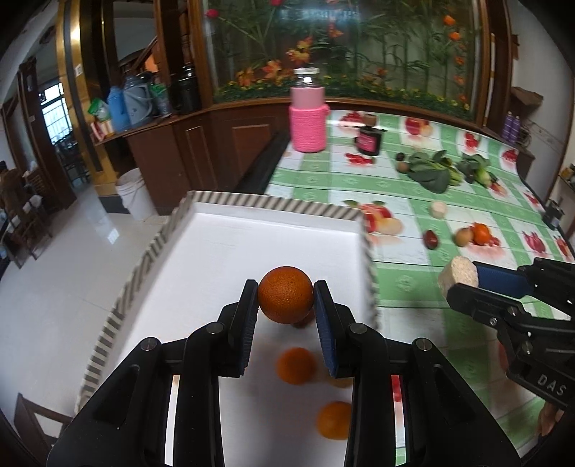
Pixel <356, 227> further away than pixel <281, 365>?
Yes.

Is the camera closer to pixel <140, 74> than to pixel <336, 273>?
No.

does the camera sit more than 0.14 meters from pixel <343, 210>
Yes.

